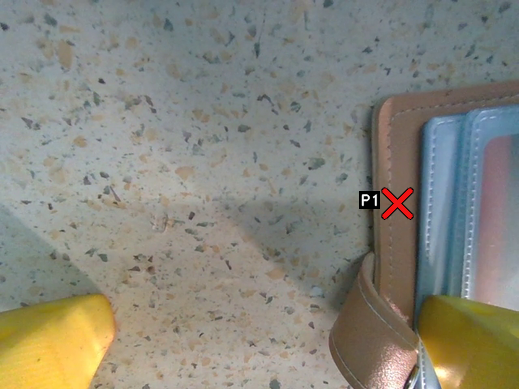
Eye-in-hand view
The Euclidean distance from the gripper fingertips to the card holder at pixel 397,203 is 4.9 cm.
